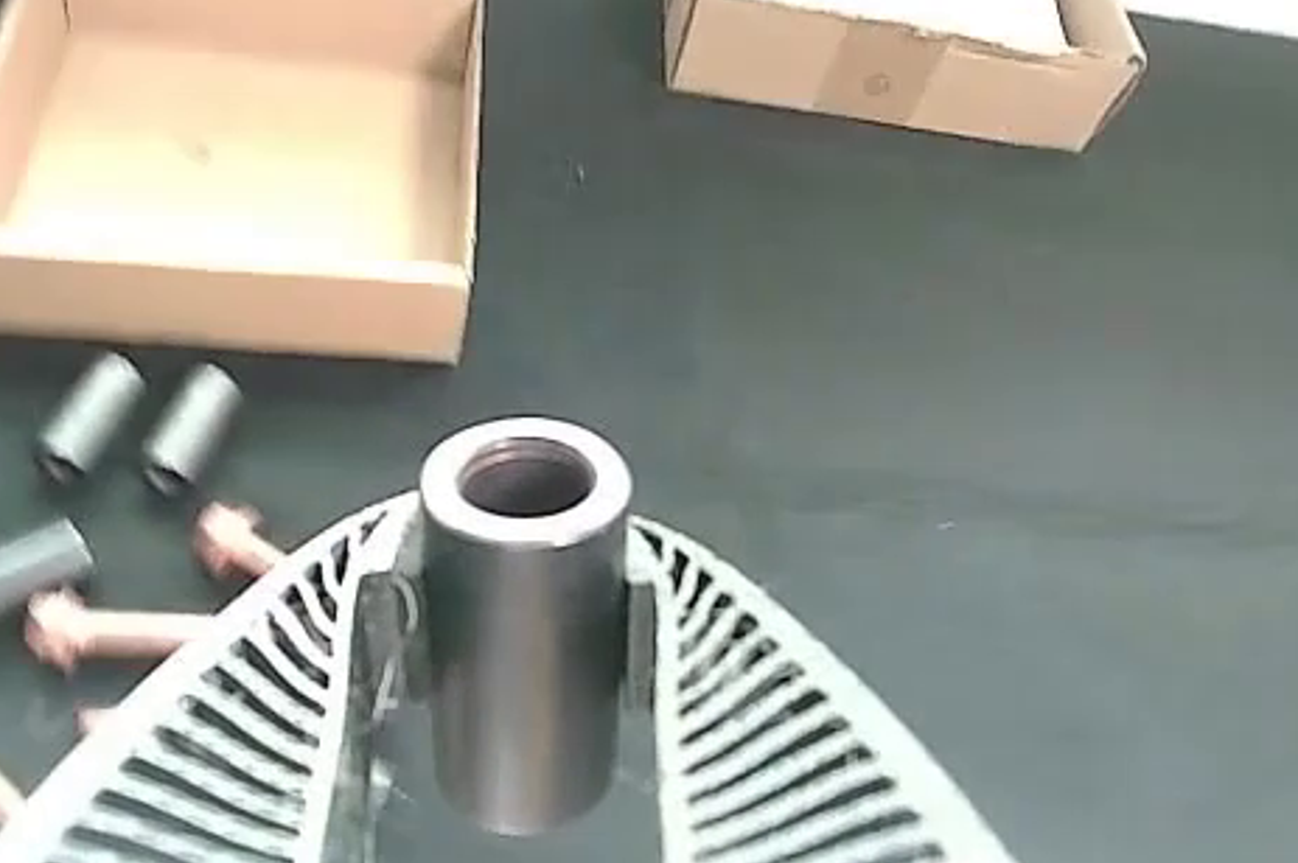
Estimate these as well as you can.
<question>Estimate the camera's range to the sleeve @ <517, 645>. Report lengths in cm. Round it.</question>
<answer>It's about 12 centimeters away.</answer>
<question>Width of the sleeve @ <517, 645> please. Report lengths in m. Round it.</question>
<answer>Close to 0.02 meters.</answer>
